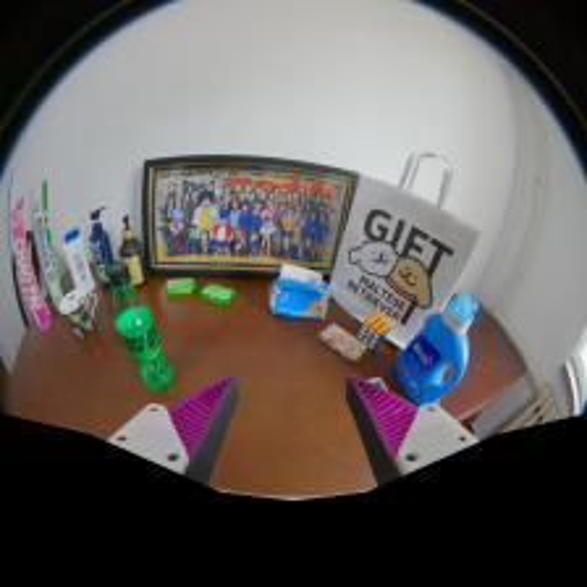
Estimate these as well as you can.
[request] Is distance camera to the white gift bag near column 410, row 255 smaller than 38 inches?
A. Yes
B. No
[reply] A.
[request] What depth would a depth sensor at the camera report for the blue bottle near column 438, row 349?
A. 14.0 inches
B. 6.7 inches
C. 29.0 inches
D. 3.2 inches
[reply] A.
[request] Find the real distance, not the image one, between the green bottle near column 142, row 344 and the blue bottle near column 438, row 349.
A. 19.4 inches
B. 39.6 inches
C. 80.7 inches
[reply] A.
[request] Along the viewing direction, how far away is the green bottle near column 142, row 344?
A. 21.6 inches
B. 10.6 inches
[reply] B.
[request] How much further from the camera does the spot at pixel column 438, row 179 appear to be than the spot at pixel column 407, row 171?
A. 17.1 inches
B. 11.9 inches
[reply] B.
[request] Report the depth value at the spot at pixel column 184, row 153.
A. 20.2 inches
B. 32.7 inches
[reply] A.
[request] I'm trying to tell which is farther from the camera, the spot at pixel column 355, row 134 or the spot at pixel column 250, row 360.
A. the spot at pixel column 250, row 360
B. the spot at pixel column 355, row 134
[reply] B.
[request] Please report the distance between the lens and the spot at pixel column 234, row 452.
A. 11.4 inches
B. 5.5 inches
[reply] A.
